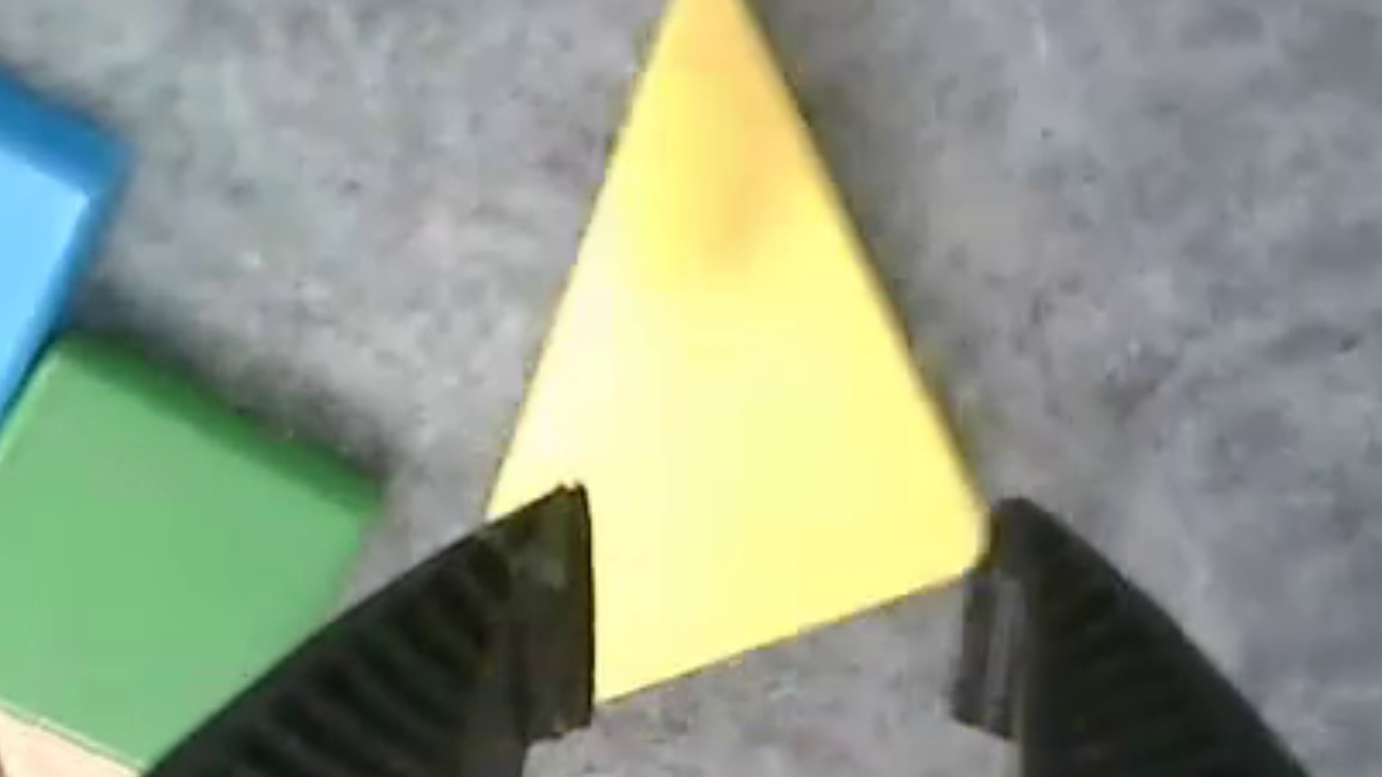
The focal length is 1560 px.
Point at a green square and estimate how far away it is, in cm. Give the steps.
Pixel: (142, 548)
Endpoints: (53, 727), (222, 404)
Size in pixels = √((222 − 53)² + (727 − 404)²) = 365 px
True size ≈ 3.8 cm
Depth = focal length × true size / size in pixels = 1560 × 3.8 / 365 = 16.2 cm
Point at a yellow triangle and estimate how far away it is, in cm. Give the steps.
Pixel: (730, 393)
Endpoints: (527, 396), (858, 243)
Size in pixels = √((858 − 527)² + (396 − 243)²) = 365 px
True size ≈ 3.7 cm
Depth = focal length × true size / size in pixels = 1560 × 3.7 / 365 = 15.8 cm
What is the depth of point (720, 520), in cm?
16.3
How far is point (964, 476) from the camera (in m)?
0.16
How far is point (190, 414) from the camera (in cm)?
15.5
